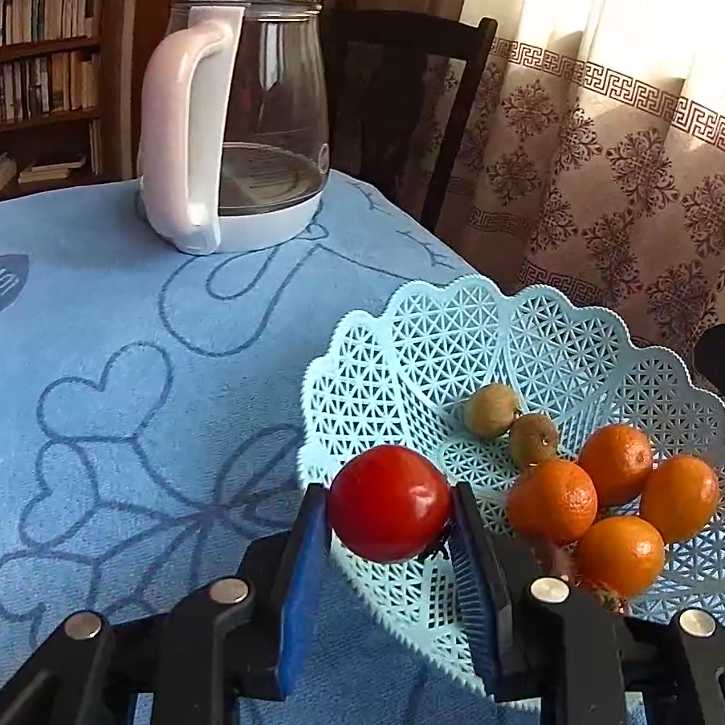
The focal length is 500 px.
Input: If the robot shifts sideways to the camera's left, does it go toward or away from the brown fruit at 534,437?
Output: away from
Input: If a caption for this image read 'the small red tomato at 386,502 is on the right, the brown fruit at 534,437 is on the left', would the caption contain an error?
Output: yes
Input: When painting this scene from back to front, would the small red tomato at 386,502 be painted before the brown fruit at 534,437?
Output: no
